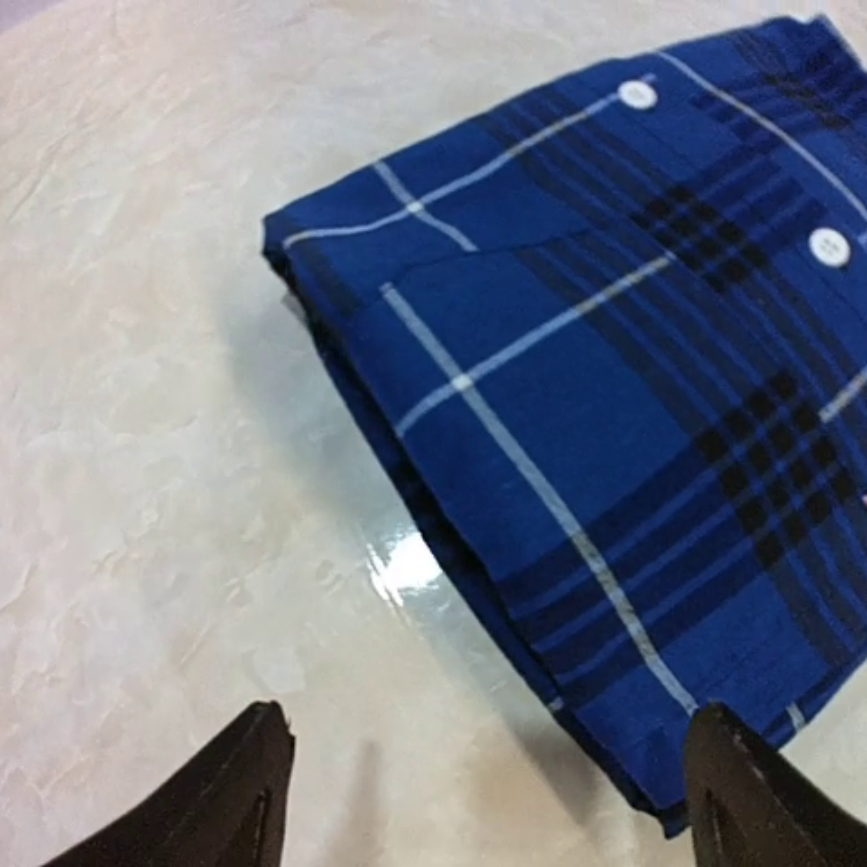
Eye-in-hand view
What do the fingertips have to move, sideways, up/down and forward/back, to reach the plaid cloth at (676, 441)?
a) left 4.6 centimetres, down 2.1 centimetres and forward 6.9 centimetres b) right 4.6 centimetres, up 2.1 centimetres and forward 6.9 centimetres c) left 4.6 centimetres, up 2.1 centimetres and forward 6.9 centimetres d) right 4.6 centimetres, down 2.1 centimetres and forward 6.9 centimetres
b
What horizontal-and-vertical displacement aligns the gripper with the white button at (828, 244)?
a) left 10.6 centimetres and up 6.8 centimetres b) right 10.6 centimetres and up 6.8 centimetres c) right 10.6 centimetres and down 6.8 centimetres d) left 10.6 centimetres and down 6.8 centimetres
b
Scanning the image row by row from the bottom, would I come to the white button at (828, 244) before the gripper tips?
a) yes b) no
b
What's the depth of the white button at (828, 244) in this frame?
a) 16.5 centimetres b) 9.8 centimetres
a
